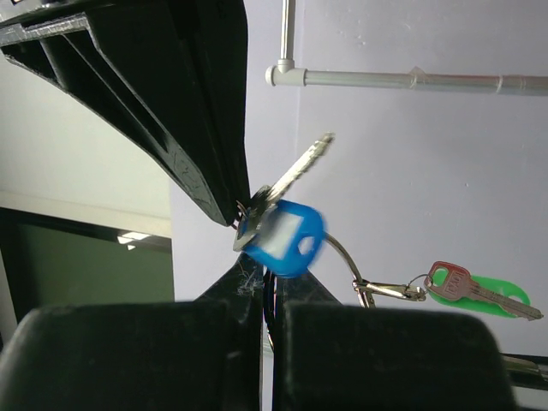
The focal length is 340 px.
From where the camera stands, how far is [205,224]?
897mm

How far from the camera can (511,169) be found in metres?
0.616

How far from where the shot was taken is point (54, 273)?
4.413 ft

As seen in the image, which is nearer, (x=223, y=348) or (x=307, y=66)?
(x=223, y=348)

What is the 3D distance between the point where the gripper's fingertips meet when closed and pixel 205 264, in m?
0.824

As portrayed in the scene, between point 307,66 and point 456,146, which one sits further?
point 307,66

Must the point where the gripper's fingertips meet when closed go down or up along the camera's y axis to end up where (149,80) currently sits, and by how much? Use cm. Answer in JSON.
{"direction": "up", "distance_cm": 5.1}

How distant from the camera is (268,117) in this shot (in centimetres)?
75.6

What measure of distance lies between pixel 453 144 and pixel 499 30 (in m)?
0.199

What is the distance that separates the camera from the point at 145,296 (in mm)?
1200

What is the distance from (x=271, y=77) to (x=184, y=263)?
0.637 metres

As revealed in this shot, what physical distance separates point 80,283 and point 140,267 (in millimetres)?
344

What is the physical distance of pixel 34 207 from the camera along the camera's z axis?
1.258 metres

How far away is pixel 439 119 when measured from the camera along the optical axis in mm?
635

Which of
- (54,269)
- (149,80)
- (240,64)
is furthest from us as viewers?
(54,269)

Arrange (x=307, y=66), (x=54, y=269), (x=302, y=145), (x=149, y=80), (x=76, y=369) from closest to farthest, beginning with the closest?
(x=76, y=369) → (x=149, y=80) → (x=307, y=66) → (x=302, y=145) → (x=54, y=269)

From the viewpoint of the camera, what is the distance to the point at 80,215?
118.8 cm

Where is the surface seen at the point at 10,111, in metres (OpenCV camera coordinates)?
(-0.913, -0.330, 1.149)

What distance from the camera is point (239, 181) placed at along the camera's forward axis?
123 millimetres

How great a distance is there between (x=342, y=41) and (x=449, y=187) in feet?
1.175

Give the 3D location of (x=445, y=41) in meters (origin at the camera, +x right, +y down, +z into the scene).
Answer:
(0.308, -0.298, 0.596)

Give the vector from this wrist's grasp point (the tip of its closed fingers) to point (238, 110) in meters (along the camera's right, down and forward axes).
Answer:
(-0.010, -0.050, -0.035)

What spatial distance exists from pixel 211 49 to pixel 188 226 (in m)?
0.856

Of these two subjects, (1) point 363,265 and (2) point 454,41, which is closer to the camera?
(2) point 454,41

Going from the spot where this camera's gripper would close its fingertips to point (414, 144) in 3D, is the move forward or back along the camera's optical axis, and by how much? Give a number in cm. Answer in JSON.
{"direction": "forward", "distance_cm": 51.3}

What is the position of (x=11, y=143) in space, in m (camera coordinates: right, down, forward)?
(-0.948, -0.230, 1.195)

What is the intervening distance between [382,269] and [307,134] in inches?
13.54
